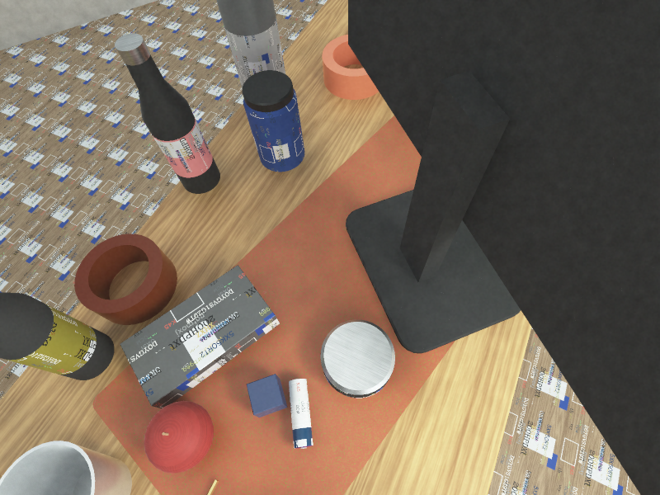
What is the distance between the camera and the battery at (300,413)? 16.9 inches.
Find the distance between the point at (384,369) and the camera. 17.1 inches.
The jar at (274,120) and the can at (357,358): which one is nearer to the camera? The can.
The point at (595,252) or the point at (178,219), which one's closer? The point at (595,252).
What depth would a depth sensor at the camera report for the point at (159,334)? 18.3 inches.
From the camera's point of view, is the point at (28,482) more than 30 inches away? No.
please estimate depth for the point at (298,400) 17.1 inches.
